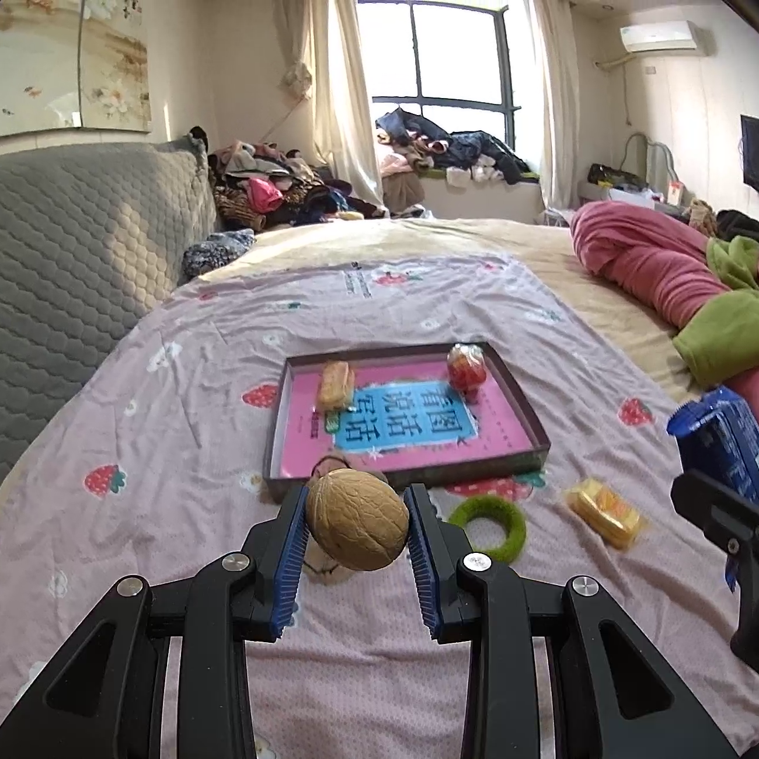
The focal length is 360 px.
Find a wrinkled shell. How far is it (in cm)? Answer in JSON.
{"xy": [358, 517], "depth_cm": 9.8}
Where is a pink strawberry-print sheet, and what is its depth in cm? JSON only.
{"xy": [176, 409], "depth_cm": 48.5}
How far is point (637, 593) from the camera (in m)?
0.21
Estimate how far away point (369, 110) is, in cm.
194.0
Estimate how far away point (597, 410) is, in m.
0.42
